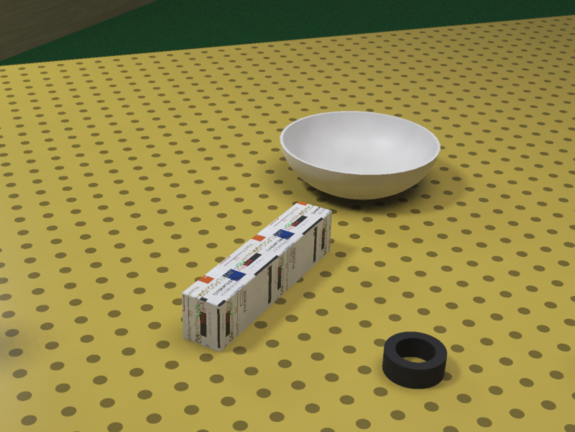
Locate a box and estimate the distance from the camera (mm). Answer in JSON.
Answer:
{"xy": [255, 276], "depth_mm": 734}

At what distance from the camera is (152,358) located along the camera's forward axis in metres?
0.704

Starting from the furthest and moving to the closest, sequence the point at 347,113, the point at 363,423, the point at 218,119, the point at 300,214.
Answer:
the point at 218,119
the point at 347,113
the point at 300,214
the point at 363,423

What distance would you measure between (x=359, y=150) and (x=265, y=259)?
330 mm

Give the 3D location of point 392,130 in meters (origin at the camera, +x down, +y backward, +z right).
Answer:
(-0.101, -1.042, 0.124)

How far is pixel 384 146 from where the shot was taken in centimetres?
104.2

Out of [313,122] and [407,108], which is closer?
[313,122]

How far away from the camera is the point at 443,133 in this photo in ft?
3.730

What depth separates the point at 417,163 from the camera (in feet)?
3.283

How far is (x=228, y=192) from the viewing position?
0.970 m

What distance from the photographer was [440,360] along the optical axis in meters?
0.681

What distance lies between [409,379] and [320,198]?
32.7 centimetres

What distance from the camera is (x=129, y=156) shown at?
1.047 meters

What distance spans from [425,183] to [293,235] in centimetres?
26.3

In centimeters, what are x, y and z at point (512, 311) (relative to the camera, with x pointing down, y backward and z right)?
(8.4, -77.8, 20.0)

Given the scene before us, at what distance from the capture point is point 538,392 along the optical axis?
0.680 metres

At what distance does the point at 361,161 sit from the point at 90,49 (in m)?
3.564

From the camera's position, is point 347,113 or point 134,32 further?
point 134,32
